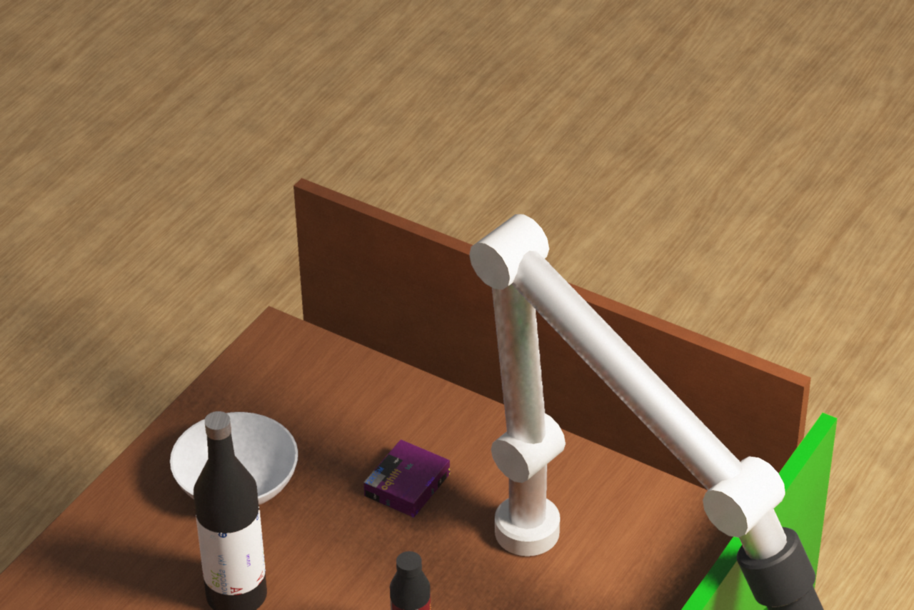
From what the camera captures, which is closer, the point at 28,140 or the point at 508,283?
the point at 508,283

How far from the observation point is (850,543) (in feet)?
12.625

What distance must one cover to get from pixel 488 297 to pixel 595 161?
1.393 metres

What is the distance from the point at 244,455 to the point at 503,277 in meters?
0.578

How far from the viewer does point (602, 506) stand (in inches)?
120.74

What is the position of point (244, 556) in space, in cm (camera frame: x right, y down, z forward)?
(-25.5, 30.2, 287.1)

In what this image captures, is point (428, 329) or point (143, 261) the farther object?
point (143, 261)

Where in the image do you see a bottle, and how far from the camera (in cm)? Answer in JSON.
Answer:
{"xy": [228, 524], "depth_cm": 282.6}

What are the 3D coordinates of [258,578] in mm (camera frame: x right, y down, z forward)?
(-242, 333, 2916)

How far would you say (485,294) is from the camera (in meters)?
3.239

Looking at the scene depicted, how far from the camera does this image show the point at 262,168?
458.3 centimetres

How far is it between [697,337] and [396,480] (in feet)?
1.409

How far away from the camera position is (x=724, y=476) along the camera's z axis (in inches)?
103.28

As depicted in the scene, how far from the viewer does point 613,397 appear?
3.221 m

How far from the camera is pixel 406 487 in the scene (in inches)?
120.37

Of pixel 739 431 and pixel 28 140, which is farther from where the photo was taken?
pixel 28 140

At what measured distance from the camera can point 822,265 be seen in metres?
4.355

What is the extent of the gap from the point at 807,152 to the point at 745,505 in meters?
2.098
